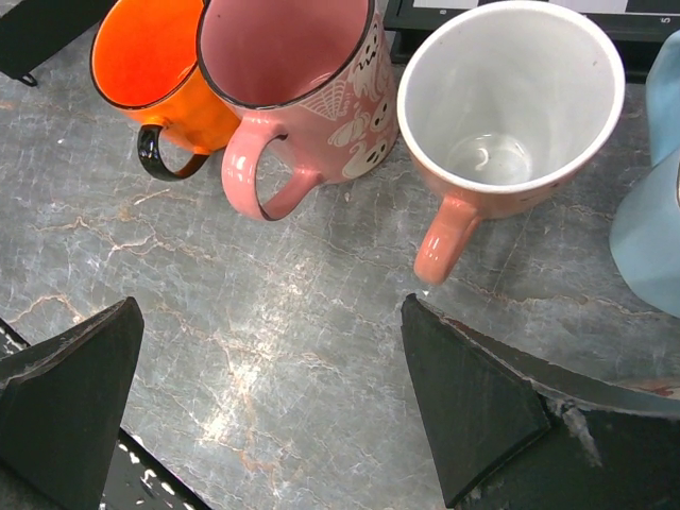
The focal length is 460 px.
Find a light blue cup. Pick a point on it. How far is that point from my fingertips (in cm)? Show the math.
Where the fingertips would meet: at (270, 308), depth ≈ 15.0 cm
Light blue cup: at (673, 275), depth ≈ 16.8 cm
Ahead = object depth - fingertip depth = 16.8 - 15.0 = 1.8 cm
Right of the fingertips ≈ 14.9 cm
Down from the fingertips ≈ -1.0 cm
Distance = √(ahead² + right² + down²) = √(1.8² + 14.9² + (-1.0)²) = 15.0 cm
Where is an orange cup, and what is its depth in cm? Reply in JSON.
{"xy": [147, 77], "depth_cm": 32.3}
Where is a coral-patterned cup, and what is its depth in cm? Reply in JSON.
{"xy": [291, 53], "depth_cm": 27.3}
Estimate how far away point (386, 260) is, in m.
0.29
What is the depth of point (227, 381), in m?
0.31
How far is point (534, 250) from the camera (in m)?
0.26
